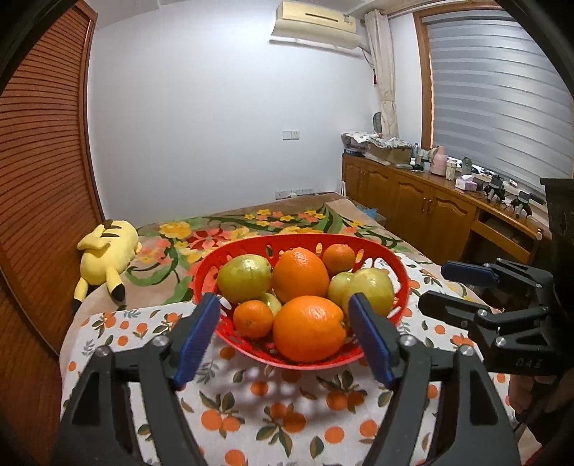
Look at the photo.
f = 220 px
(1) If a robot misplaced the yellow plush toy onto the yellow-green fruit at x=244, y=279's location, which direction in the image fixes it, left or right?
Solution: Left.
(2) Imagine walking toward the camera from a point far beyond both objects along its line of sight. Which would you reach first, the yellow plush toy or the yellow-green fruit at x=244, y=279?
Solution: The yellow plush toy.
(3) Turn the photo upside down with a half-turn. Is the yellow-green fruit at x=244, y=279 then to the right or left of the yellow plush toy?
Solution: Left.
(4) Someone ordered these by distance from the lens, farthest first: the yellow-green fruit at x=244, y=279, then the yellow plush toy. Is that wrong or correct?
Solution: Wrong.
